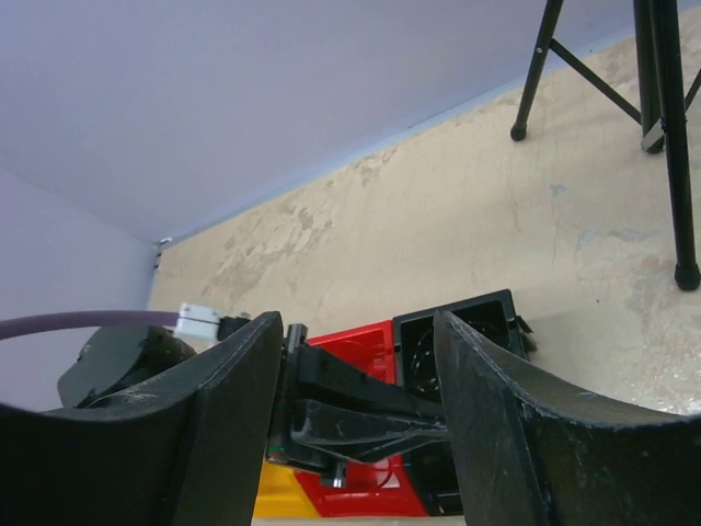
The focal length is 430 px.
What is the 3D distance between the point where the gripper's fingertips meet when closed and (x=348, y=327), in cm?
41.8

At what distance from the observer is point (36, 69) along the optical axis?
1.965ft

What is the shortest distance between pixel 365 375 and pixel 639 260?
0.308m

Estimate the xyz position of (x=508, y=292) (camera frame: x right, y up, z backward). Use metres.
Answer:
(0.133, -0.020, -0.384)

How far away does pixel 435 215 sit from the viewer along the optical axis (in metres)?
0.561

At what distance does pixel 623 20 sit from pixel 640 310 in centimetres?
36.4

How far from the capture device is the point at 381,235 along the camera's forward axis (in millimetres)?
598

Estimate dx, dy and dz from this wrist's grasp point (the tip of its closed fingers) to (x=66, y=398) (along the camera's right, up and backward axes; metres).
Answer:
(-0.159, -0.053, -0.084)

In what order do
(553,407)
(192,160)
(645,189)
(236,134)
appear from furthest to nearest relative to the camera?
(192,160) → (236,134) → (645,189) → (553,407)

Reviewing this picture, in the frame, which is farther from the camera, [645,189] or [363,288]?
[363,288]

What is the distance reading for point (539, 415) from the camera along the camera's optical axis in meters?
0.064

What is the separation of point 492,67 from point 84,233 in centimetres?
80.6

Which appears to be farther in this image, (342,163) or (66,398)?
(342,163)

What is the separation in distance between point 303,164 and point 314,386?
56.6 centimetres

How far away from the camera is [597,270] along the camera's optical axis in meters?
0.424

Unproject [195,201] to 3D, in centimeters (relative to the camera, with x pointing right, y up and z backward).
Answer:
(-31.9, 13.4, -83.8)

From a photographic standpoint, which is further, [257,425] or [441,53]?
[441,53]

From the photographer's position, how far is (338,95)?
62.7cm

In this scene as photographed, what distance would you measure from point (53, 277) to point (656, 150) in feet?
3.090

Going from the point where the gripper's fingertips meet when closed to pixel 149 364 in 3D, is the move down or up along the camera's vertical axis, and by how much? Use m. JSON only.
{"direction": "down", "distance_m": 0.034}

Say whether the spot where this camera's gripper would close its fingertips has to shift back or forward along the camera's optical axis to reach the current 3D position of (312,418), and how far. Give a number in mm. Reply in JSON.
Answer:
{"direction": "forward", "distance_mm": 82}

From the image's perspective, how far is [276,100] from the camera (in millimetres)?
637

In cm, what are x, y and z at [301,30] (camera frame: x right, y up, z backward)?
(-7.3, 30.6, -54.6)

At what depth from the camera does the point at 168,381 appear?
0.086m

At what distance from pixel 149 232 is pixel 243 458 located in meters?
0.940

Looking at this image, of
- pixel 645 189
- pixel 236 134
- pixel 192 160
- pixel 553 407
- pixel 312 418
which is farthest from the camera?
pixel 192 160

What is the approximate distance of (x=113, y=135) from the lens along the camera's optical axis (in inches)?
27.48
